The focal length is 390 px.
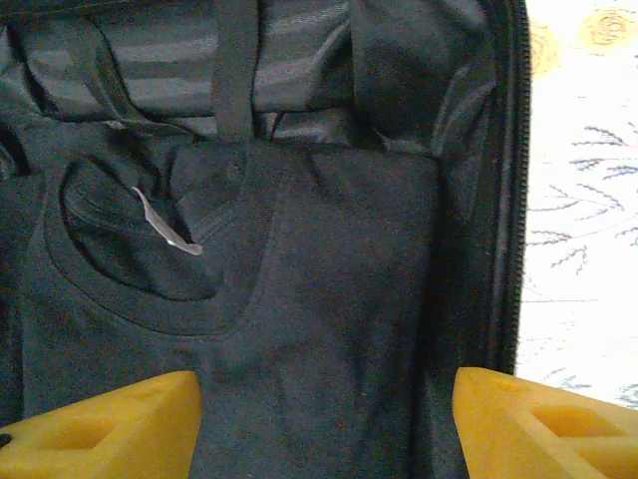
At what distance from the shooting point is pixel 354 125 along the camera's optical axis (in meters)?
0.200

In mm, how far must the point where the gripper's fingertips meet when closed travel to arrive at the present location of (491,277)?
61

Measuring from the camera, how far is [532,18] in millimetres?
213

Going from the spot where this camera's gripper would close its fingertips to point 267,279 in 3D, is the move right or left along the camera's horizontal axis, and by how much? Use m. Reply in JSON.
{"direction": "left", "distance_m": 0.026}

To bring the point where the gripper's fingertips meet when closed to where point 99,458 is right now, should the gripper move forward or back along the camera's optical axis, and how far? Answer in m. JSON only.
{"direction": "back", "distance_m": 0.035}

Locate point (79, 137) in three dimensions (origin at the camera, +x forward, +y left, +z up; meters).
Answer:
(0.229, 0.144, 0.061)

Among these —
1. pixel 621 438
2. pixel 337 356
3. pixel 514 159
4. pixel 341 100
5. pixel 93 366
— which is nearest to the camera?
pixel 621 438

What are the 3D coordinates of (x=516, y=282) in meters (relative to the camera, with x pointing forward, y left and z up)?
(0.114, -0.057, -0.013)

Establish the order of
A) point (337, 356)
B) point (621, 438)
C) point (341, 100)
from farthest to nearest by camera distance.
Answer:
point (341, 100)
point (337, 356)
point (621, 438)

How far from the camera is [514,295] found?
114 mm

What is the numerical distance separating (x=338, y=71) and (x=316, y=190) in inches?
2.35

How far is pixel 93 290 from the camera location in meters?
0.223

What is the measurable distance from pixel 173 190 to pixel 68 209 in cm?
6.0

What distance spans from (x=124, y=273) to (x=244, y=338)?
0.300 ft

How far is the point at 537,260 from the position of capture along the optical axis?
20.7cm

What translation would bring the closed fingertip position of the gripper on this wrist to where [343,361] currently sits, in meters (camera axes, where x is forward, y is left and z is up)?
(0.074, -0.008, -0.017)

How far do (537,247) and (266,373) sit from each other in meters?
0.155

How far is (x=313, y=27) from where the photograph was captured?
0.170 meters

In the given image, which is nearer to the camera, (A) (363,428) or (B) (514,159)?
(B) (514,159)

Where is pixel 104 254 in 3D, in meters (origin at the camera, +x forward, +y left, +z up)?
(0.221, 0.125, -0.009)

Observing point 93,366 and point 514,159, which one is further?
point 93,366

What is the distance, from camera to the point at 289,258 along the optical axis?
0.168m

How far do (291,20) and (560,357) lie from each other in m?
0.213

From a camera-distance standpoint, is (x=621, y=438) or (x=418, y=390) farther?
(x=418, y=390)

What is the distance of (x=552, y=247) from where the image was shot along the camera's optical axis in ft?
0.674

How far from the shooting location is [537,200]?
0.208m

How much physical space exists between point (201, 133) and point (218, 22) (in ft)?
0.191
